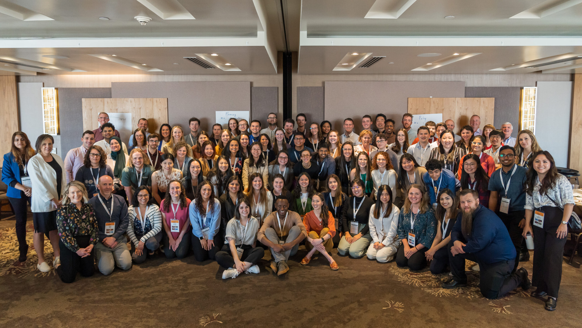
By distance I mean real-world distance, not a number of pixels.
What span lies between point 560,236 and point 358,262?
2.11 metres

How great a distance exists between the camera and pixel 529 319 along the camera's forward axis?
288 cm

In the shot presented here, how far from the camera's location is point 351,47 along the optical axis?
15.3ft

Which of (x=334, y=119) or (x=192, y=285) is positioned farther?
(x=334, y=119)

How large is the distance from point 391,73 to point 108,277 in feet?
22.4

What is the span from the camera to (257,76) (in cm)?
773

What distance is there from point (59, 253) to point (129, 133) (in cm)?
404

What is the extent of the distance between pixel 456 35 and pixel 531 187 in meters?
2.67

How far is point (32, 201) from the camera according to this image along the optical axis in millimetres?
3826

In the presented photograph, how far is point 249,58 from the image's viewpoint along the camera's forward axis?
217 inches

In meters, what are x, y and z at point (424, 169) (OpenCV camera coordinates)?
(1.85, 0.07, 4.49)

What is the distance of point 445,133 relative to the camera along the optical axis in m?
4.90

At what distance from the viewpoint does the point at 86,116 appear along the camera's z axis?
7.70m

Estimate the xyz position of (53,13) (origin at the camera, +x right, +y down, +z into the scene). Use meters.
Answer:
(-2.72, -1.72, 3.70)

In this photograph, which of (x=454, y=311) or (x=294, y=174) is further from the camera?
(x=294, y=174)

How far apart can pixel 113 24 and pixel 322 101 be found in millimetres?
4674

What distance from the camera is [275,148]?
568cm

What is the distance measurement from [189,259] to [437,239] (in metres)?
3.16

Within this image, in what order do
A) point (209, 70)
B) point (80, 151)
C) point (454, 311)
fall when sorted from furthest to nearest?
point (209, 70)
point (80, 151)
point (454, 311)

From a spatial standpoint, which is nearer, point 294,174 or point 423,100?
point 294,174

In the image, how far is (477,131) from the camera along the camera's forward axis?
742 centimetres

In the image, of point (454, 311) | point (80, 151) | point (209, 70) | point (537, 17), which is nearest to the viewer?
point (454, 311)

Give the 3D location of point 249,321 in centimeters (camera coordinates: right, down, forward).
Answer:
(-37, 140, 287)
